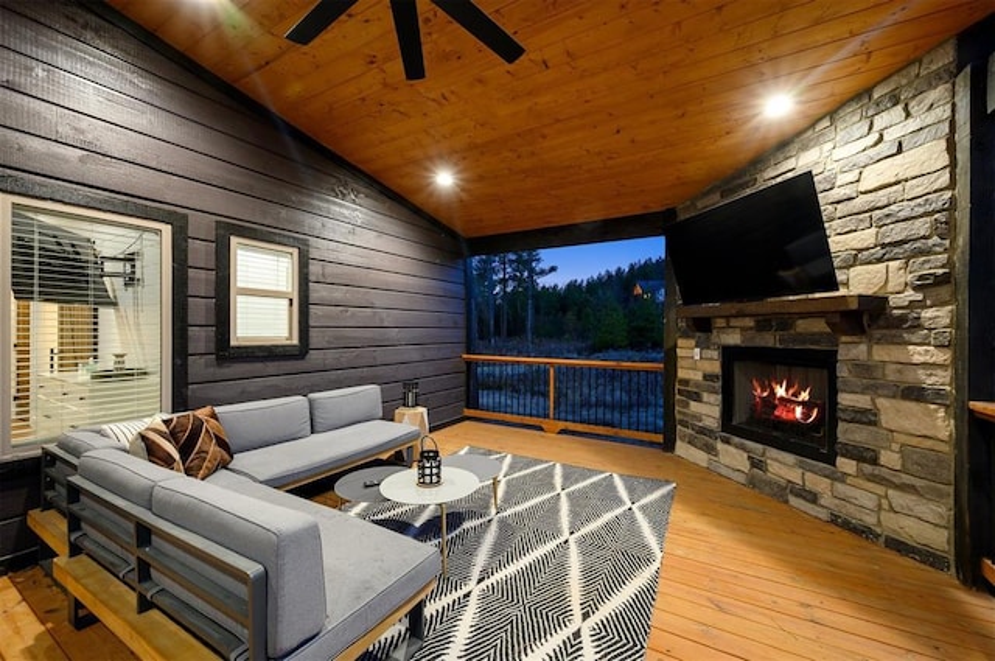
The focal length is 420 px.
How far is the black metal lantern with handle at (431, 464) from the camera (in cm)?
234.6
